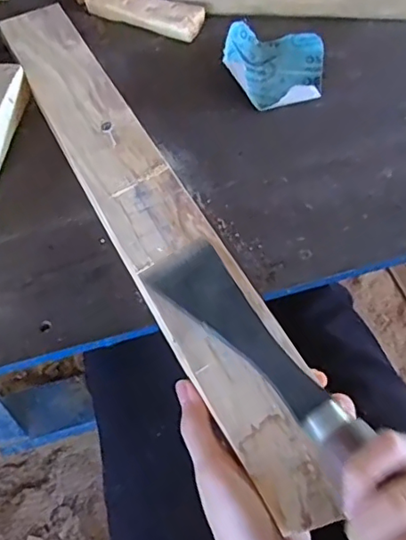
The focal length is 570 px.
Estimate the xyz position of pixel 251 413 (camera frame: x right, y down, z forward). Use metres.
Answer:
(0.025, 0.076, 0.303)

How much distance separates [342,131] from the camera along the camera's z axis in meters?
0.449

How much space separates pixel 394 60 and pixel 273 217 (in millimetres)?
204

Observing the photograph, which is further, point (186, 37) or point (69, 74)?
point (186, 37)

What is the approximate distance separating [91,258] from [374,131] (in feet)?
0.796

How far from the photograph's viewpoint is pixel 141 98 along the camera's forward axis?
1.570 feet

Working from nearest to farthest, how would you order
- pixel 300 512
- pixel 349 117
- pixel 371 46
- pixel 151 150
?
pixel 300 512 < pixel 151 150 < pixel 349 117 < pixel 371 46

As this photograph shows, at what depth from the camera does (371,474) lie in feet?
0.789

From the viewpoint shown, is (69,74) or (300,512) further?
(69,74)

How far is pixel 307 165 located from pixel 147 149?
0.400 feet

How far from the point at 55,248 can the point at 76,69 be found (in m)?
0.165

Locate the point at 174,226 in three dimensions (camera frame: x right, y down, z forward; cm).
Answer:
(-1.9, -2.9, 37.2)

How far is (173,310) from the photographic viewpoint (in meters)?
0.334

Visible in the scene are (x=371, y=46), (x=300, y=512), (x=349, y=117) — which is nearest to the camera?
(x=300, y=512)

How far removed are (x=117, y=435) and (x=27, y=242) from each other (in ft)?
0.749

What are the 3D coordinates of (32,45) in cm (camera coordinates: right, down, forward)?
(-14.6, -19.2, 47.8)

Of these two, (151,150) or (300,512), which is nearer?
(300,512)

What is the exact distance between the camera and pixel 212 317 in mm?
321

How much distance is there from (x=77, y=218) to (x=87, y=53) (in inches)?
6.32

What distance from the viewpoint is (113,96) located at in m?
0.444

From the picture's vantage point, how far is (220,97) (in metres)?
0.474

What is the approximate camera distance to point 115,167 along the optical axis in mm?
401

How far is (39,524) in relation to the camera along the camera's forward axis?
3.211ft
